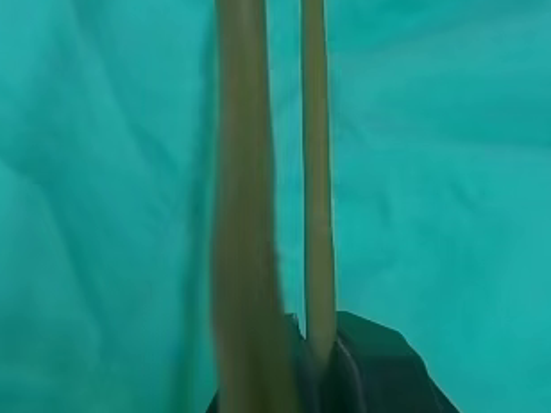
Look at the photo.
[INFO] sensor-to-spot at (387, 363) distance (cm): 7.5
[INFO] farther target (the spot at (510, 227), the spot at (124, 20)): spot at (124, 20)
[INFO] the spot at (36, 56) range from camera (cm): 17.4
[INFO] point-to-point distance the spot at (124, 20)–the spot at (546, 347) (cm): 13.0
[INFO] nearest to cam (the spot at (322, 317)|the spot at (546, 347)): spot at (322, 317)
